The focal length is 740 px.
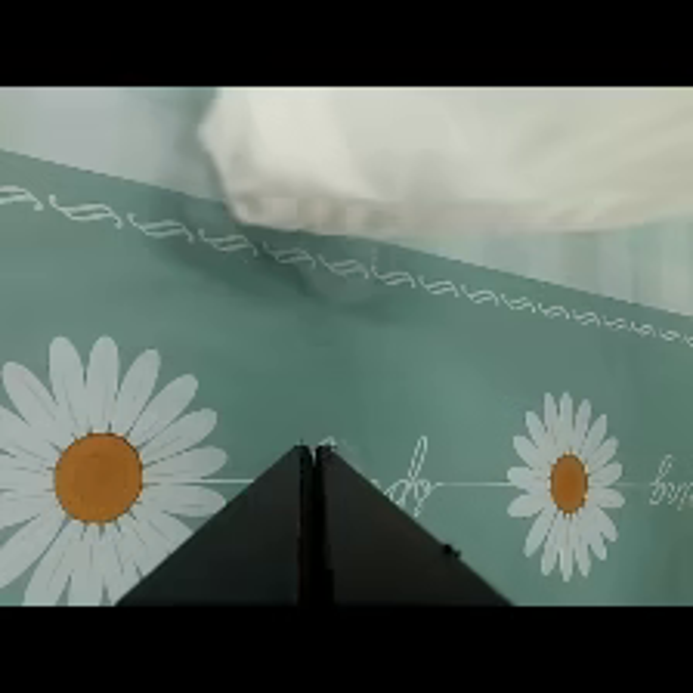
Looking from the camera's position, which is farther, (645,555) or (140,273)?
(645,555)

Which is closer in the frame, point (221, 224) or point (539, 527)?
point (221, 224)

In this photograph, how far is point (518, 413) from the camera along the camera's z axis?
0.465 metres

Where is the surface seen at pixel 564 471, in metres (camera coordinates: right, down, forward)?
(0.158, 0.074, 0.486)

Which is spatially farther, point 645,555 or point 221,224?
point 645,555

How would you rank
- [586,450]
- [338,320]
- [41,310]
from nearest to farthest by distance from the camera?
[41,310], [338,320], [586,450]

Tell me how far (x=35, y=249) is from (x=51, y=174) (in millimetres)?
33

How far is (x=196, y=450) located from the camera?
33.9cm

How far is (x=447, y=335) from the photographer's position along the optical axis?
0.436 meters

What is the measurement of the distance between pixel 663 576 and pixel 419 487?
0.248 m

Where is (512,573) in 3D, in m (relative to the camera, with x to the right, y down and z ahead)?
(0.114, 0.130, 0.449)

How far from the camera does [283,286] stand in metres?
0.374

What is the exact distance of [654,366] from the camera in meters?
0.556

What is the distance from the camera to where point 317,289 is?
0.386 meters

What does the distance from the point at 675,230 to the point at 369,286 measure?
32.0cm

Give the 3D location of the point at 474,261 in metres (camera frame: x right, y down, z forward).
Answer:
(0.093, -0.060, 0.455)

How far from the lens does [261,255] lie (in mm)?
368

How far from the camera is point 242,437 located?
0.353 metres

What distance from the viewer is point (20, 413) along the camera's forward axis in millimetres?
296

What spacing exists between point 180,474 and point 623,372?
0.346 metres

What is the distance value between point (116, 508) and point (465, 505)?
0.208 m

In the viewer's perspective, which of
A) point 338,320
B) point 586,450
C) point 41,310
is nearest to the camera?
point 41,310

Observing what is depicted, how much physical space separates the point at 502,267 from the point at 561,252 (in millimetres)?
62
